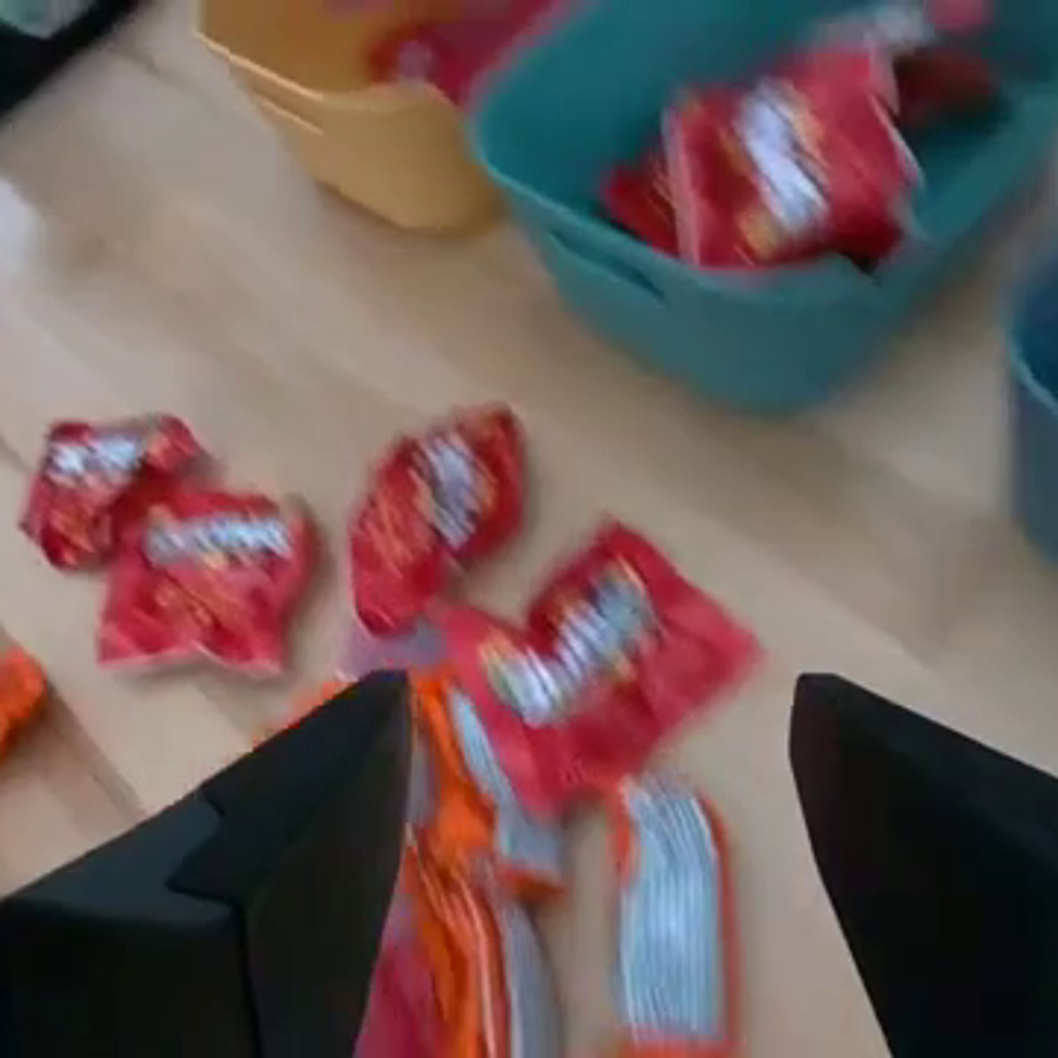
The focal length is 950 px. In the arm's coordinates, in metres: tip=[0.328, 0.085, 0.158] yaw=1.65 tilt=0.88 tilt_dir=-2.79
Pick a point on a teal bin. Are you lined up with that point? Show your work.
Teal bin: pixel (762, 336)
Spot straight below the gripper: (745, 882)
Offset right in the image ≈ 0.023 m
Offset up in the image ≈ 0.140 m
Image right, in the arm's axes = (cos(yaw), sin(yaw)) = (cos(1.65), sin(1.65)) = (-0.079, 0.997)
Image up, in the arm's axes = (-sin(yaw), cos(yaw)) = (-0.997, -0.079)
Move = offset right * image right + offset up * image up = 0.023 * (-0.079, 0.997) + 0.140 * (-0.997, -0.079) = (-0.141, 0.012) m
Goal = tip + move = (0.328, 0.085) + (-0.141, 0.012) = (0.187, 0.097) m
Distance to move = sqrt((-0.141)^2 + 0.012^2) = 0.142 m
Lined up (within 0.02 m)? 0.142 >= 0.02, so no
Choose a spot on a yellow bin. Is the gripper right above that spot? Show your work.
Yellow bin: pixel (377, 133)
Spot straight below the gripper: (745, 882)
Offset right in the image ≈ -0.098 m
Offset up in the image ≈ 0.251 m
Image right, in the arm's axes = (cos(yaw), sin(yaw)) = (cos(1.65), sin(1.65)) = (-0.079, 0.997)
Image up, in the arm's axes = (-sin(yaw), cos(yaw)) = (-0.997, -0.079)
Move = offset right * image right + offset up * image up = -0.098 * (-0.079, 0.997) + 0.251 * (-0.997, -0.079) = (-0.243, -0.118) m
Goal = tip + move = (0.328, 0.085) + (-0.243, -0.118) = (0.085, -0.033) m
Distance to move = sqrt((-0.243)^2 + (-0.118)^2) = 0.270 m
Lined up (within 0.02 m)? 0.270 >= 0.02, so no
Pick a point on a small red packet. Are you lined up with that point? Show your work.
Small red packet: pixel (213, 562)
Spot straight below the gripper: (745, 882)
Offset right in the image ≈ -0.168 m
Offset up in the image ≈ 0.108 m
Image right, in the arm's axes = (cos(yaw), sin(yaw)) = (cos(1.65), sin(1.65)) = (-0.079, 0.997)
Image up, in the arm's axes = (-sin(yaw), cos(yaw)) = (-0.997, -0.079)
Move = offset right * image right + offset up * image up = -0.168 * (-0.079, 0.997) + 0.108 * (-0.997, -0.079) = (-0.094, -0.176) m
Goal = tip + move = (0.328, 0.085) + (-0.094, -0.176) = (0.234, -0.091) m
Distance to move = sqrt((-0.094)^2 + (-0.176)^2) = 0.200 m
Lined up (within 0.02 m)? 0.200 >= 0.02, so no
